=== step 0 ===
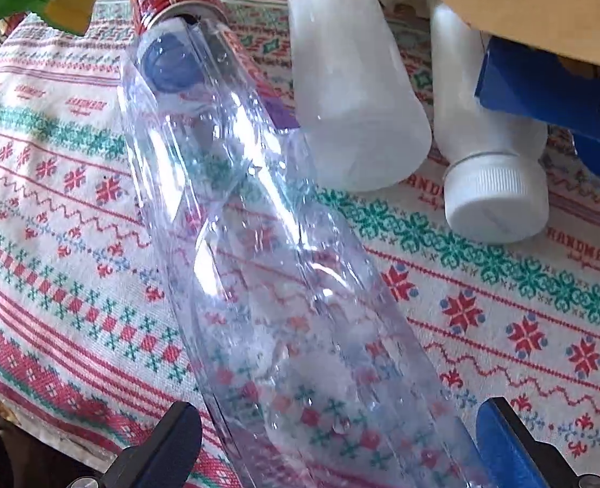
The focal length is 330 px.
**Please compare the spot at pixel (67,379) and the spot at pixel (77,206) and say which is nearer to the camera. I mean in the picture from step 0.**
The spot at pixel (67,379), I think.

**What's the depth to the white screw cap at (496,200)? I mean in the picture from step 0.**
10.6 cm or so.

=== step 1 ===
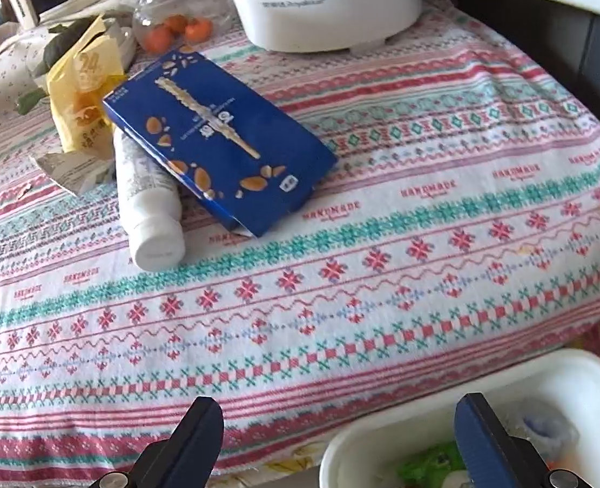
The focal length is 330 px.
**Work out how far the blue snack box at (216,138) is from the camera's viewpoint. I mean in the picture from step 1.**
The blue snack box at (216,138) sits about 27.1 cm away.

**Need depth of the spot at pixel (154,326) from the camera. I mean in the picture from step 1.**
The spot at pixel (154,326) sits about 24.6 cm away.

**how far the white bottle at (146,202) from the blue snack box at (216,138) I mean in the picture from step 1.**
Roughly 6.8 cm in a straight line.

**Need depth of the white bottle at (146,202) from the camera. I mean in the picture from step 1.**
Roughly 25.7 cm.

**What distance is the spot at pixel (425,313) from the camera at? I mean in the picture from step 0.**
Its depth is about 12.5 cm.

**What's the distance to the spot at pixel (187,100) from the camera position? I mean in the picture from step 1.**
The spot at pixel (187,100) sits about 27.9 cm away.

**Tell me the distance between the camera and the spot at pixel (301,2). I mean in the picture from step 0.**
Roughly 15.6 cm.

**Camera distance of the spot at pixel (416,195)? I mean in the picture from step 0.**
The spot at pixel (416,195) sits about 14.5 cm away.

